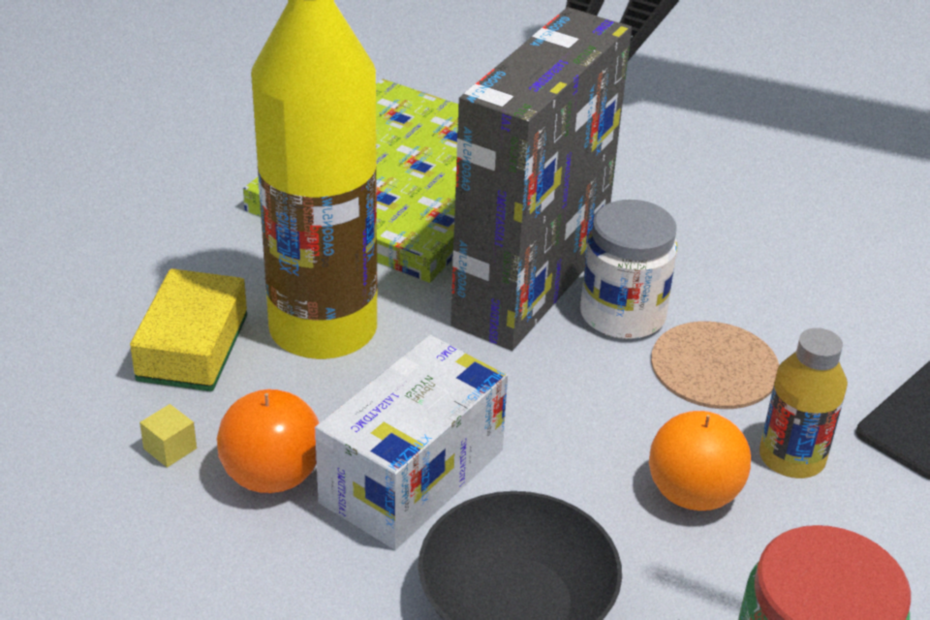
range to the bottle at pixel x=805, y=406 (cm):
100.0
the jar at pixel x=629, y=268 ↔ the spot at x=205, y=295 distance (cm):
33.1
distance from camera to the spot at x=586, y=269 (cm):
114.4
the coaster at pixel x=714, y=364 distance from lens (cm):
113.2
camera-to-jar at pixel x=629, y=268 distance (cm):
110.8
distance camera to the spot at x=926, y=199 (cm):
133.0
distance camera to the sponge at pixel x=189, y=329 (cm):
109.0
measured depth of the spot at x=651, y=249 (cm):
110.1
